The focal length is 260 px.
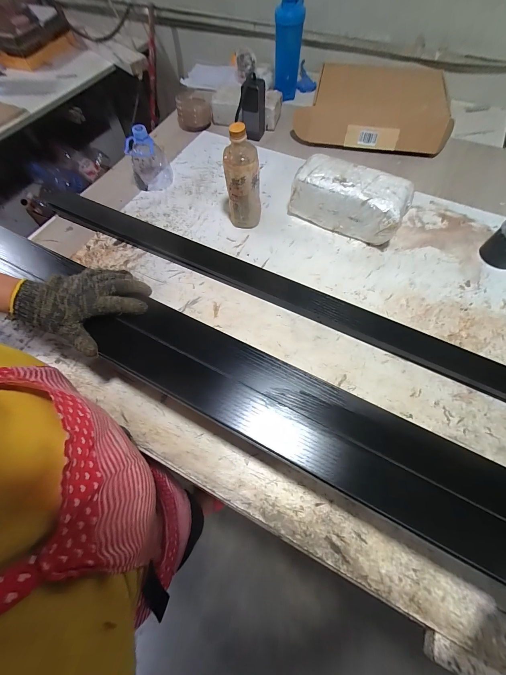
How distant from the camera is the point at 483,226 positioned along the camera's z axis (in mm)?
627

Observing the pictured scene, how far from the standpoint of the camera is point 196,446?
41.8 centimetres

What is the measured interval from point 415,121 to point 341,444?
86.2cm

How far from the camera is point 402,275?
56.8 cm

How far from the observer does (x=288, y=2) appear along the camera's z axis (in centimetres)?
73.5

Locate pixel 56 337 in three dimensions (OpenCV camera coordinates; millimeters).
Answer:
(-384, 0, 516)

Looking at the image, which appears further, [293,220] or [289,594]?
[289,594]

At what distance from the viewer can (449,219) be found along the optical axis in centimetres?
64.2

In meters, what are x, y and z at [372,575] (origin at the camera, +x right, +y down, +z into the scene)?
(0.158, 0.314, 0.347)

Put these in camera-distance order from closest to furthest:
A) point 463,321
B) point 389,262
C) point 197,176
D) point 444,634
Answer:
point 444,634 → point 463,321 → point 389,262 → point 197,176

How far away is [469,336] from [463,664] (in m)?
0.466

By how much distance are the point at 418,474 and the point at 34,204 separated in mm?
1916

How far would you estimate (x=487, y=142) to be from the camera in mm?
776

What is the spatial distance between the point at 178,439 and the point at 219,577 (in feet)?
3.503

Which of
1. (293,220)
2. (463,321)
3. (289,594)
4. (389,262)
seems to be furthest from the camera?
(289,594)

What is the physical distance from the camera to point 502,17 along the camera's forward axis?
2.299 feet

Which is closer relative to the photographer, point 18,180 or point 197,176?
point 197,176

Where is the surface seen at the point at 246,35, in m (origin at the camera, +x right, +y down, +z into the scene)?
(-0.029, -1.298, 1.134)

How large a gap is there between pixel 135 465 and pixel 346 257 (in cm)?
56.0

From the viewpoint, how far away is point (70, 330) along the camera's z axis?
1.205ft

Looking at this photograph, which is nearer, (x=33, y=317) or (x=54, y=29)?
(x=33, y=317)

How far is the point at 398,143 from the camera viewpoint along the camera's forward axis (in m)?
0.732

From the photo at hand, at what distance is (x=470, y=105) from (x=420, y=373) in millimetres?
996
